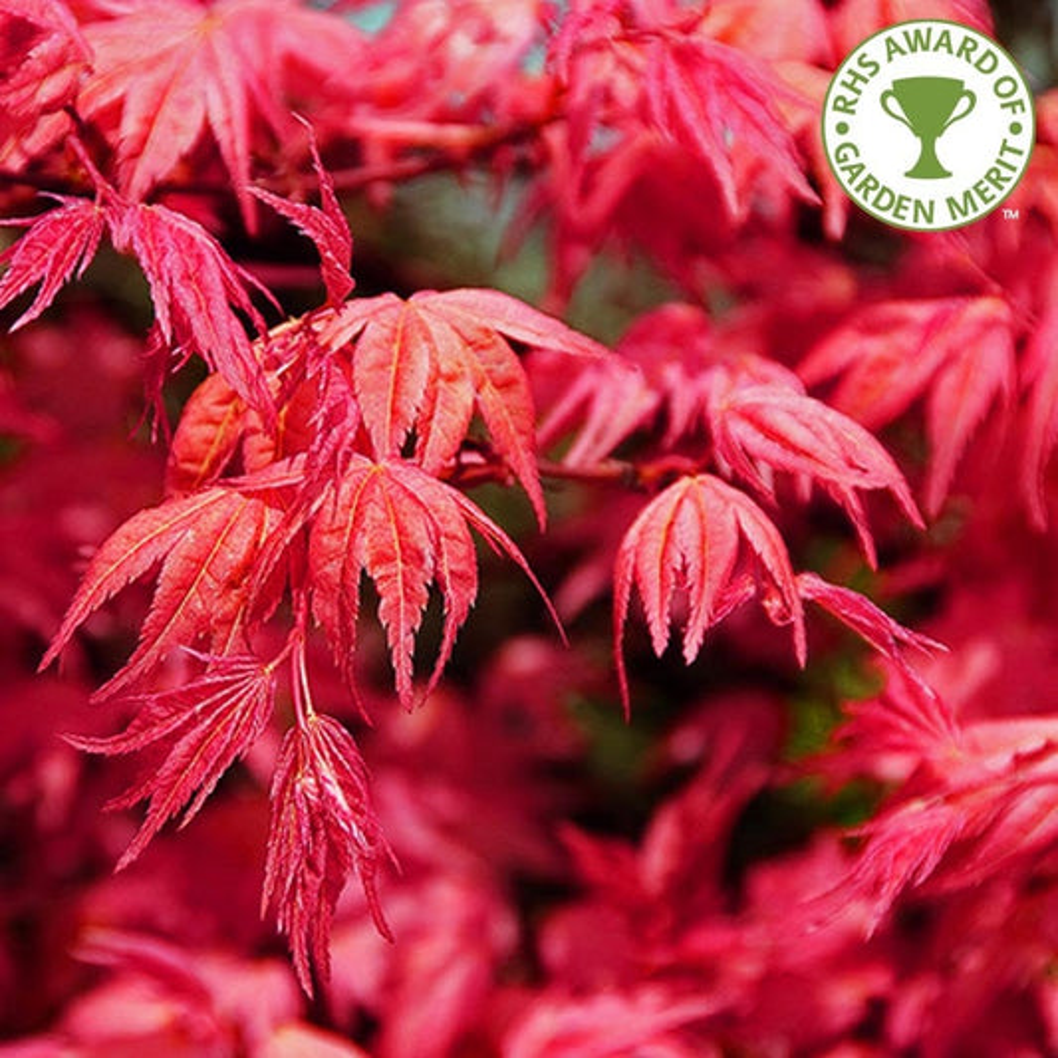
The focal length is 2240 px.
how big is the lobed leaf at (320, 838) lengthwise 4.8 cm.
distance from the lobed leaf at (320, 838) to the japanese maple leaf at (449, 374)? 8.8 cm.
